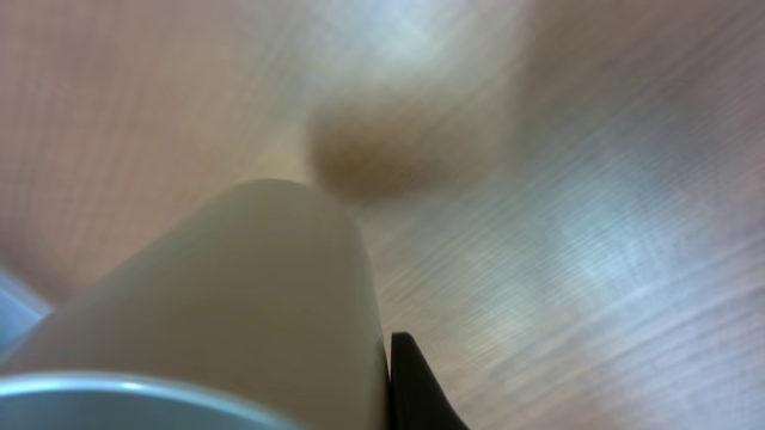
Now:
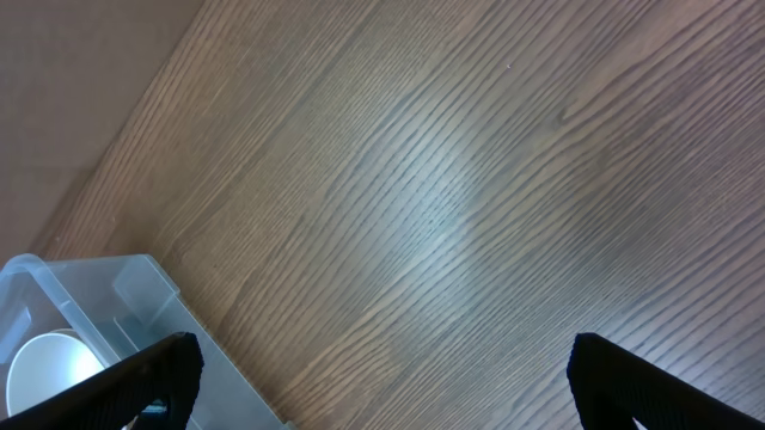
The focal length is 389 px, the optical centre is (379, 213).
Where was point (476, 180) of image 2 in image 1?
out of view
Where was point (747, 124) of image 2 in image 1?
out of view
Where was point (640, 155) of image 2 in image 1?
out of view
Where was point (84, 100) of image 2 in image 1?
out of view
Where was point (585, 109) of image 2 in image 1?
out of view
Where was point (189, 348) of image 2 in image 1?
on the gripper
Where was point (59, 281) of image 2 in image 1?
out of view
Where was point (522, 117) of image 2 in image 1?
out of view
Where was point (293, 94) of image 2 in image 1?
out of view
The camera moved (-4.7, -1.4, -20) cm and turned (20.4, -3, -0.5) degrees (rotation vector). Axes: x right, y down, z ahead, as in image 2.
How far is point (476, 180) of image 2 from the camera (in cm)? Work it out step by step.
In image 1: out of view, so can't triangulate
Estimated depth ≈ 36.9 cm
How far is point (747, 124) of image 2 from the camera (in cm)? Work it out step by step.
In image 1: out of view, so can't triangulate
Estimated depth ≈ 30.8 cm
